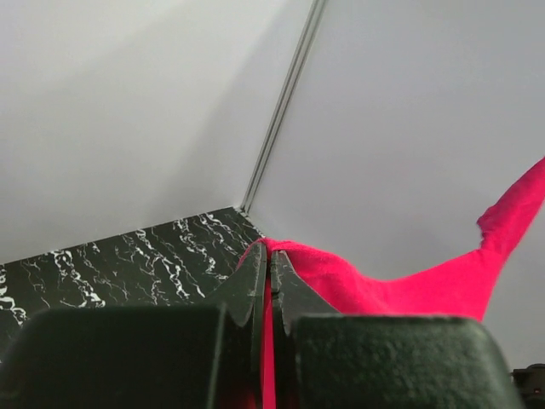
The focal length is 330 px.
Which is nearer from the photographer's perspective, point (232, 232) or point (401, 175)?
point (401, 175)

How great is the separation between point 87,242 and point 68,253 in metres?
0.06

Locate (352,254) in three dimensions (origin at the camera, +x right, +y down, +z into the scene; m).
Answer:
(0.248, 0.147, 1.042)

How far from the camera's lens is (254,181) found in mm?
1238

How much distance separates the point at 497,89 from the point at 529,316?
514 mm

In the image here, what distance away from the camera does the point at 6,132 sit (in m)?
0.60

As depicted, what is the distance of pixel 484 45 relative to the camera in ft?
2.35

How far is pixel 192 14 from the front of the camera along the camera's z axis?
0.72 m

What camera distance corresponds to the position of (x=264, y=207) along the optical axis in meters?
1.26

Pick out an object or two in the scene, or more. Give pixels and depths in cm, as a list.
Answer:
- white wall (409, 128): 85.2 cm

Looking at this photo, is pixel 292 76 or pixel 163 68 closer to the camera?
pixel 163 68

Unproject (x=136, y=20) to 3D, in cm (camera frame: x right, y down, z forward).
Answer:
(-27.0, -37.0, 64.7)

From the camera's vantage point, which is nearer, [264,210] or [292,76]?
[292,76]

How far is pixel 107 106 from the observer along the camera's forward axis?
2.320ft

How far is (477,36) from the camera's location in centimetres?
72.0

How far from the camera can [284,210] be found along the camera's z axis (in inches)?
46.96

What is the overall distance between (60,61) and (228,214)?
71.3cm

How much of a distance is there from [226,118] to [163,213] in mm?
348
